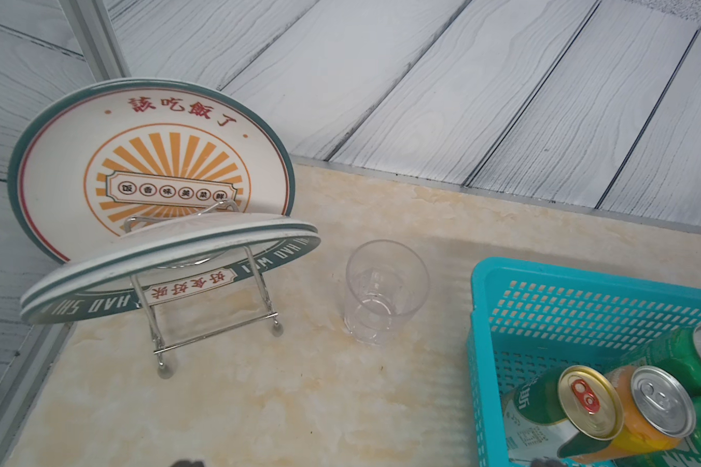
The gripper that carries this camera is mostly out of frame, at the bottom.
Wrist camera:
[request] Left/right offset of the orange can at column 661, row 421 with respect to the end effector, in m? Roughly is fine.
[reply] 0.24 right
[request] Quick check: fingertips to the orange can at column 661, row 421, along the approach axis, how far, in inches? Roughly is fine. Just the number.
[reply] 5
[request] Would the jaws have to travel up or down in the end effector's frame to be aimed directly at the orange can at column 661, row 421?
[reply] down
